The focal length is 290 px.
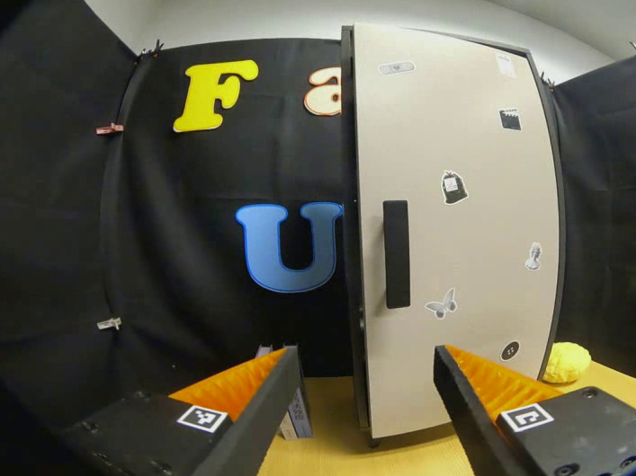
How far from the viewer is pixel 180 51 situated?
0.82m

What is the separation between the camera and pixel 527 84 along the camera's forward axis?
0.35 meters

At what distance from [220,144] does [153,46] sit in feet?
2.30

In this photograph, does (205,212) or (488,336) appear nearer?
(488,336)

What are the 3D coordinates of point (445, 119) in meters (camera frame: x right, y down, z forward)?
(0.192, -0.206, 0.375)

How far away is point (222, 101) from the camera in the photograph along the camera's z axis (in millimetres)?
837

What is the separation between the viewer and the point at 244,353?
2.877 feet

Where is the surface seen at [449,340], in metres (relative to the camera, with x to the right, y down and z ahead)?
(0.201, 0.193, 0.400)

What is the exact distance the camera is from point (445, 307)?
15.60 inches

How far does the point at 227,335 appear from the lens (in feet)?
2.86

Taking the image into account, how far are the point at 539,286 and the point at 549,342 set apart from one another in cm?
15.1

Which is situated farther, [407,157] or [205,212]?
[205,212]

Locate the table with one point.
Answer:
[331,463]

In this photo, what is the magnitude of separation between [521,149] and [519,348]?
40.5cm

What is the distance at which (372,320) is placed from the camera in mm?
403

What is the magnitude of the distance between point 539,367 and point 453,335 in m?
0.25

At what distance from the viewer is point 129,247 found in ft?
2.71
